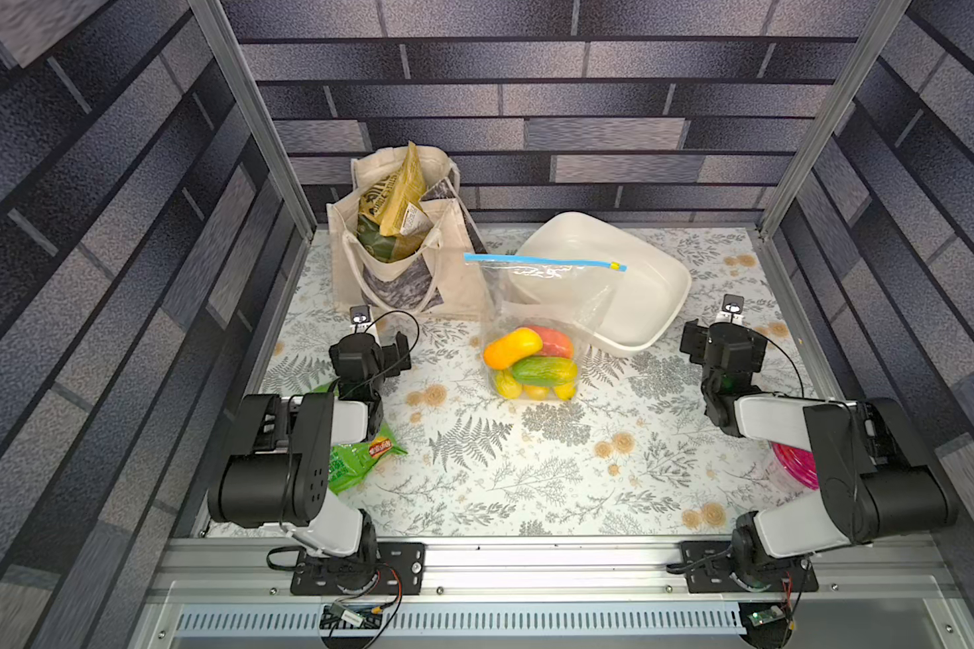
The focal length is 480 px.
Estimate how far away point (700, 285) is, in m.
1.122
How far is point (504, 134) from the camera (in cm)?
107.6
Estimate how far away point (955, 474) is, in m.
0.738
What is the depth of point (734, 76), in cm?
97.2
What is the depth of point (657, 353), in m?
1.004
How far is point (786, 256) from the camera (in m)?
1.212
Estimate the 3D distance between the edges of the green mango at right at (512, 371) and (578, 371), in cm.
11.9
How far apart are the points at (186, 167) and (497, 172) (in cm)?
61.9
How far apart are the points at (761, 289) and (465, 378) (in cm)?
70.9
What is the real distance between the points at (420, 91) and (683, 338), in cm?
71.8
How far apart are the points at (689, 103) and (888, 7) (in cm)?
35.2
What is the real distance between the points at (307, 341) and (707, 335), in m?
0.793
